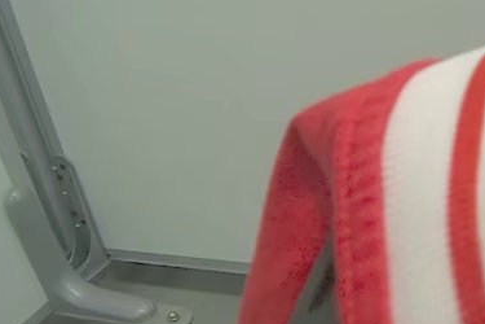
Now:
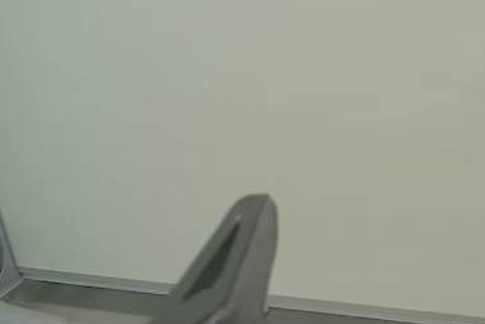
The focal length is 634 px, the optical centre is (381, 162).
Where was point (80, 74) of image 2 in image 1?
[152, 55]
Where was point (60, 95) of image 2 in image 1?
[133, 77]
